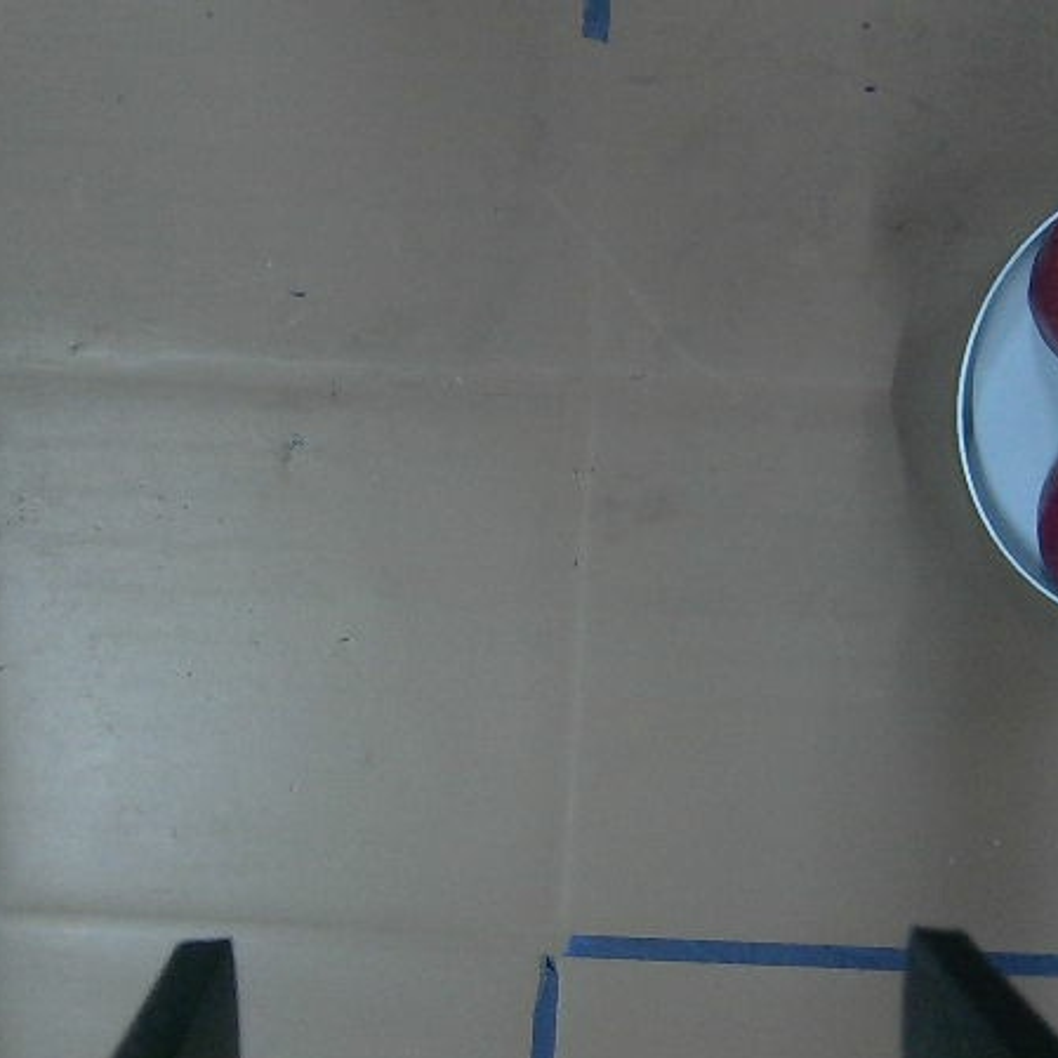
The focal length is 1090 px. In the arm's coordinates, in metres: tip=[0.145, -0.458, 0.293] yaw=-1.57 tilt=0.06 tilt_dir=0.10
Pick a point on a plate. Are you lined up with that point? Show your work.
Plate: at (1026, 401)
Where the gripper would land: (523, 677)
Gap right in the picture ≈ 0.202 m
Gap up in the picture ≈ 0.108 m
Picture right, in the arm's axes = (cos(yaw), sin(yaw)) = (cos(-1.57), sin(-1.57)) = (0.001, -1.000)
Picture up, in the arm's axes = (-sin(yaw), cos(yaw)) = (1.000, 0.001)
Move = gap right · picture right + gap up · picture up = 0.202 · (0.001, -1.000) + 0.108 · (1.000, 0.001) = (0.108, -0.202) m
New position = tip + move = (0.145, -0.458) + (0.108, -0.202) = (0.253, -0.660) m
Length of the move = √(0.108² + (-0.202)²) = 0.229 m
Lined up (within 0.02 m)? 0.229 ≥ 0.02, so no
